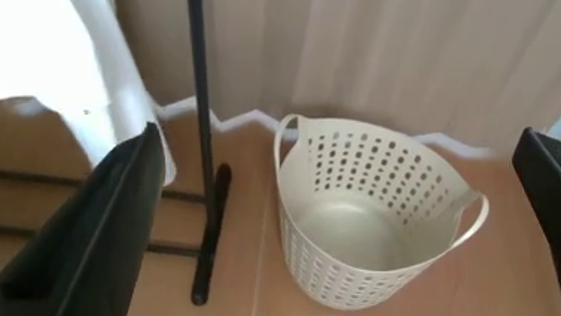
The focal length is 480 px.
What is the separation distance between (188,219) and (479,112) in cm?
90.2

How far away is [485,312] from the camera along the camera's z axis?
47.89 inches

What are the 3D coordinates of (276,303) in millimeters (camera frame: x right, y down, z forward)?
(-8, 362, 1184)

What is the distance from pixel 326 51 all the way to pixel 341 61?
0.054 m

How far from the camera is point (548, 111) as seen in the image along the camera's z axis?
54.19 inches

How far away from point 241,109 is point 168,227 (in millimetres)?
430

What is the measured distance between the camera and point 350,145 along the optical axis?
117.5 centimetres

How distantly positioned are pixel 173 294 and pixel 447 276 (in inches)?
28.38

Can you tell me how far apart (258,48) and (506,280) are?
36.68 inches

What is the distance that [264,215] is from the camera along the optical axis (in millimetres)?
1334

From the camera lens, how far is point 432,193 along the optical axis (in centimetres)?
113.5

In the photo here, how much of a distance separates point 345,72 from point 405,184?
345 mm

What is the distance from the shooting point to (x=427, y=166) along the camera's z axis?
3.665ft

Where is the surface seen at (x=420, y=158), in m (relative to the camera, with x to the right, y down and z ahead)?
(0.336, 0.002, 1.127)

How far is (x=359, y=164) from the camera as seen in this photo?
1.225 metres

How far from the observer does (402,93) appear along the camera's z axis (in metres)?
1.357

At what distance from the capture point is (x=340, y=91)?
1363 mm

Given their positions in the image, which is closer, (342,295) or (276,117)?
(342,295)

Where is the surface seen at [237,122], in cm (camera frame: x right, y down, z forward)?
(-13.1, -10.8, 151.4)

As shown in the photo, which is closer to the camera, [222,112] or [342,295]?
[342,295]
